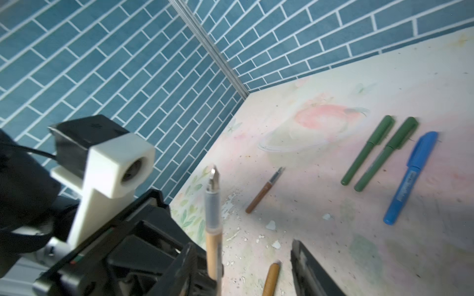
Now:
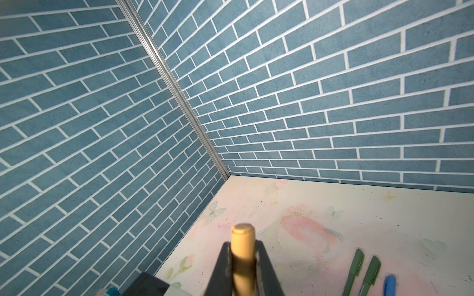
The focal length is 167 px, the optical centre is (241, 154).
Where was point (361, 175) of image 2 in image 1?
[414, 27]
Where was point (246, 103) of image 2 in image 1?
out of view
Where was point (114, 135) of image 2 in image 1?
[119, 54]
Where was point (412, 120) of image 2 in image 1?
out of view
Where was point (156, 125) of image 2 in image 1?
[158, 40]
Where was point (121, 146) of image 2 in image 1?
[128, 65]
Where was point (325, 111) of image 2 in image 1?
out of view
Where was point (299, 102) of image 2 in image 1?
out of view
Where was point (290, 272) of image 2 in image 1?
[296, 158]
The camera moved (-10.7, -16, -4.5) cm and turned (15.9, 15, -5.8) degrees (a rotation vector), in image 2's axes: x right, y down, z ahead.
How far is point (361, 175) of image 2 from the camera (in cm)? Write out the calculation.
Match in image 1: (414, 27)
Lens distortion: small, but non-square pixels can throw off triangulation
Depth by eye ≈ 52.0 cm
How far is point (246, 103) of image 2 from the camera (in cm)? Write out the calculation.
Match in image 1: out of view, so can't triangulate
Depth by eye ≈ 59.3 cm
